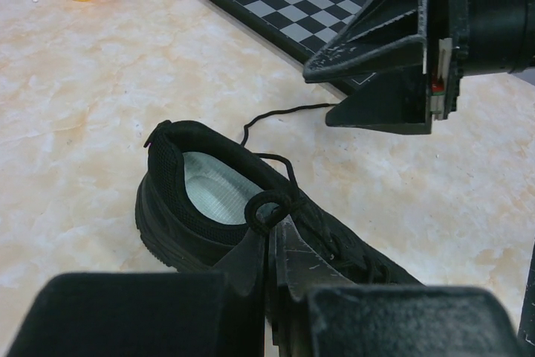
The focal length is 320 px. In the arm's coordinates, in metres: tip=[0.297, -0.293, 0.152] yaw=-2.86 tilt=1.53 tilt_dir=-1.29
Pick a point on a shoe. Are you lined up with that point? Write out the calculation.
Shoe: pixel (209, 182)
Where the gripper would land, going straight down: (249, 306)
Gap right in the picture ≈ -0.038 m
Gap up in the picture ≈ 0.060 m
Picture right, in the arm's axes = (cos(yaw), sin(yaw)) = (cos(-2.86), sin(-2.86)) = (-0.961, -0.278)
Picture up, in the arm's axes = (-sin(yaw), cos(yaw)) = (0.278, -0.961)
Move = gap right × picture right + gap up × picture up = -0.038 × (-0.961, -0.278) + 0.060 × (0.278, -0.961) = (0.053, -0.047) m
Target = tip + move = (0.297, -0.293) + (0.053, -0.047) = (0.350, -0.340) m
Length of the move = √(0.053² + (-0.047)²) = 0.071 m
Lined up (within 0.02 m)? 0.071 ≥ 0.02, so no
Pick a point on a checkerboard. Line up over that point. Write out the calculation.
Checkerboard: pixel (297, 24)
Where the gripper would land, going straight down: (249, 306)
Gap right in the picture ≈ 0.048 m
Gap up in the picture ≈ 0.394 m
Picture right, in the arm's axes = (cos(yaw), sin(yaw)) = (cos(-2.86), sin(-2.86)) = (-0.961, -0.278)
Picture up, in the arm's axes = (-sin(yaw), cos(yaw)) = (0.278, -0.961)
Move = gap right × picture right + gap up × picture up = 0.048 × (-0.961, -0.278) + 0.394 × (0.278, -0.961) = (0.063, -0.392) m
Target = tip + move = (0.297, -0.293) + (0.063, -0.392) = (0.360, -0.685) m
Length of the move = √(0.063² + (-0.392)²) = 0.397 m
Lined up before the move (within 0.02 m)? 0.397 ≥ 0.02, so no
